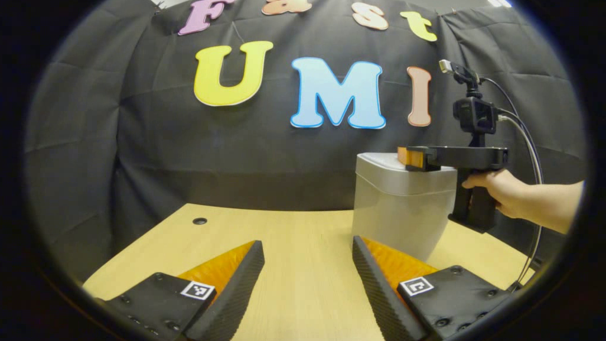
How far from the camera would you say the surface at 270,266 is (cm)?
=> 43.0
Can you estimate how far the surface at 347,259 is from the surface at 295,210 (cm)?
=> 37.4
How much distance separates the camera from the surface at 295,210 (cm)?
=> 79.3
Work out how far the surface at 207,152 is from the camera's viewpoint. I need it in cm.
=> 69.8
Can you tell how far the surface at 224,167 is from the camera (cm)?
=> 72.1
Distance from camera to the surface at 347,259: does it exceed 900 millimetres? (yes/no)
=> no
